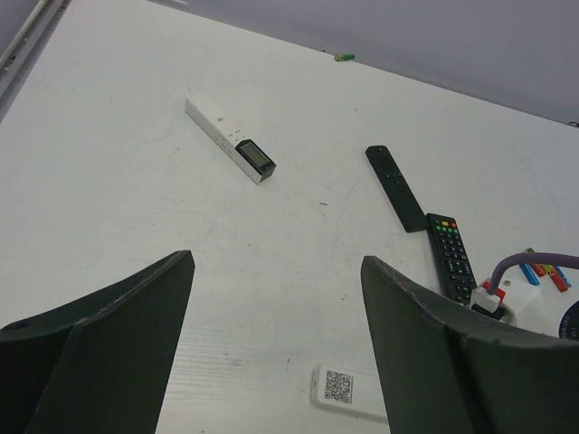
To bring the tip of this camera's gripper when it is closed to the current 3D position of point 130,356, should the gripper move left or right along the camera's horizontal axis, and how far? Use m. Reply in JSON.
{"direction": "left", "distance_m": 0.037}

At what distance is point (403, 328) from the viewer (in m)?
0.096

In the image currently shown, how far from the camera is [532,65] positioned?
2.391ft

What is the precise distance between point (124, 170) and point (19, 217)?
0.113m

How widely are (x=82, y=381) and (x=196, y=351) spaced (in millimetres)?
285

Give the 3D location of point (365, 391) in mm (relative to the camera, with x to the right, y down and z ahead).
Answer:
(76, 168, 348)

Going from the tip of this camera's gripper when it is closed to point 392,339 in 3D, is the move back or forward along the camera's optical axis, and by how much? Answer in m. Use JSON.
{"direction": "back", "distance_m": 0.042}

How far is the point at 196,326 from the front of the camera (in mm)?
349

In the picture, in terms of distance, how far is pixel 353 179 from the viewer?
1.702 feet

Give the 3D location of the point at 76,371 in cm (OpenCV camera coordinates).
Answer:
(-4.2, 3.0, 7.0)

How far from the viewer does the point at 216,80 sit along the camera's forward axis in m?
0.536

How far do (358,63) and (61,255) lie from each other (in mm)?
595

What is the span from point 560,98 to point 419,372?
98.0cm

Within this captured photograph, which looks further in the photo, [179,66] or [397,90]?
[397,90]

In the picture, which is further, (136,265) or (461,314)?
(136,265)

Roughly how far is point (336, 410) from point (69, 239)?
316 mm

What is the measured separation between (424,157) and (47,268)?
0.550m

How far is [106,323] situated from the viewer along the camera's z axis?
81 millimetres

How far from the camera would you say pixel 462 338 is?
0.067 metres

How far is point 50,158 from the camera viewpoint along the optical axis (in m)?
0.390

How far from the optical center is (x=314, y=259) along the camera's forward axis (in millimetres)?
430

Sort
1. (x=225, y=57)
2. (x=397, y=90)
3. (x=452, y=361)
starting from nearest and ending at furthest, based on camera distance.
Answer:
1. (x=452, y=361)
2. (x=225, y=57)
3. (x=397, y=90)

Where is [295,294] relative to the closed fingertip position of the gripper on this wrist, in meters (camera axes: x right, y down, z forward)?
(0.014, 0.065, 0.250)

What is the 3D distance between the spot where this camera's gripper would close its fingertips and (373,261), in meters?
0.040

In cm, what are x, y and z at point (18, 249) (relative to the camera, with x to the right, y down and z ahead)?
(-25.6, 2.7, 33.5)

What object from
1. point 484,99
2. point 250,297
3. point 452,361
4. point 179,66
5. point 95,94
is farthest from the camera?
point 484,99

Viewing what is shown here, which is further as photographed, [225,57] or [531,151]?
[531,151]
